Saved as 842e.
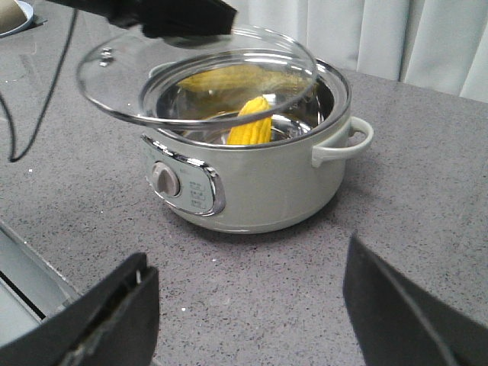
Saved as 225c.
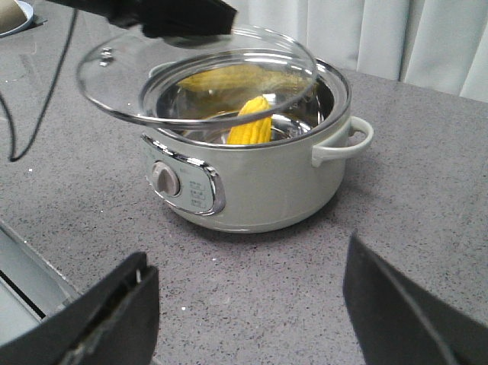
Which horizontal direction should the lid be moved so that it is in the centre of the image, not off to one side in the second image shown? right
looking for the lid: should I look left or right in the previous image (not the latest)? left
